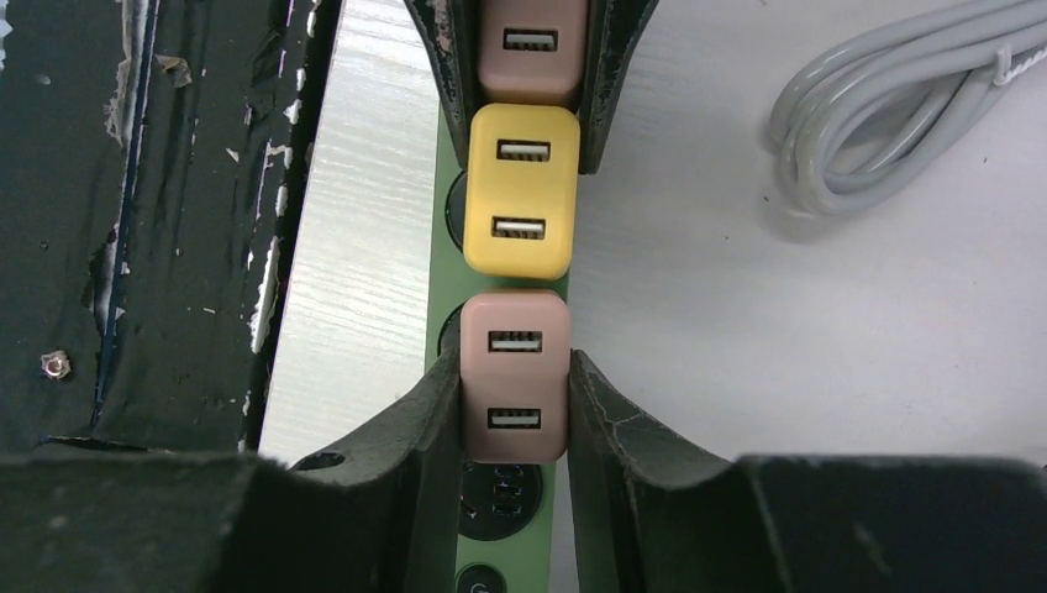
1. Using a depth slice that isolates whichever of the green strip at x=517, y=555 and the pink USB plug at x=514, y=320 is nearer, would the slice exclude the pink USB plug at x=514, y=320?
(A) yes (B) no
B
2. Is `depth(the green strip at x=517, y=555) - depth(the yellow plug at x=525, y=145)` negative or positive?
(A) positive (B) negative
A
